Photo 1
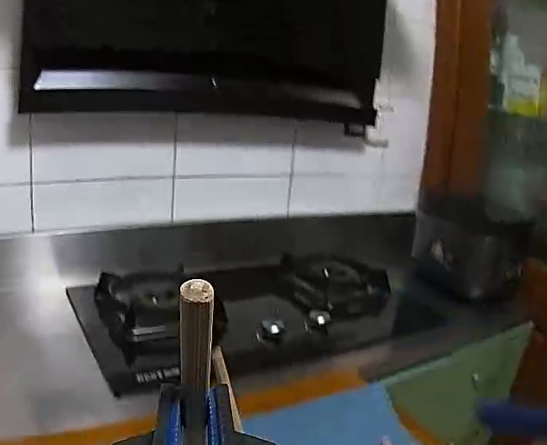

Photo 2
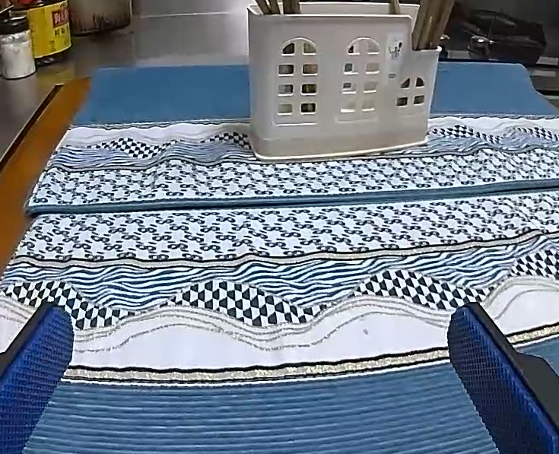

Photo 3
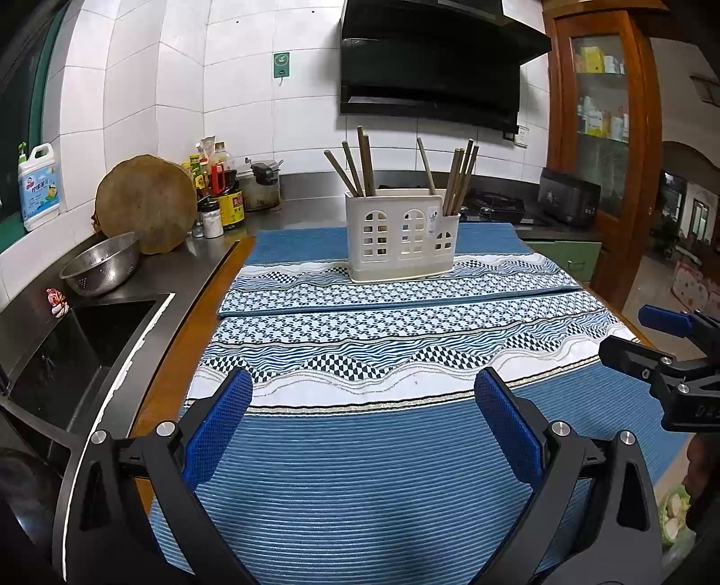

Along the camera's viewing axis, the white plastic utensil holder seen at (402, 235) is 431 millimeters out.
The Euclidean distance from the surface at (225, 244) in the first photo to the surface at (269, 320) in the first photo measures 358 millimeters.
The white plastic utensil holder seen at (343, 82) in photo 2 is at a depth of 420 millimeters.
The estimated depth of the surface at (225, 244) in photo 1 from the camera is 1213 millimeters.
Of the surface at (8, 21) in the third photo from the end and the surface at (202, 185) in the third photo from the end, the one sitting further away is the surface at (202, 185) in the third photo from the end.
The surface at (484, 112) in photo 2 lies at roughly 576 millimeters from the camera.
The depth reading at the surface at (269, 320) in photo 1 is 897 millimeters.
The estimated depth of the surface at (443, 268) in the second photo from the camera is 337 millimeters.
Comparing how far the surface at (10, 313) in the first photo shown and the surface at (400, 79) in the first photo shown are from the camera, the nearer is the surface at (10, 313) in the first photo shown.
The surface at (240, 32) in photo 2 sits 974 millimeters from the camera.
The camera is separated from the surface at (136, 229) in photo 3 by 603 millimeters.
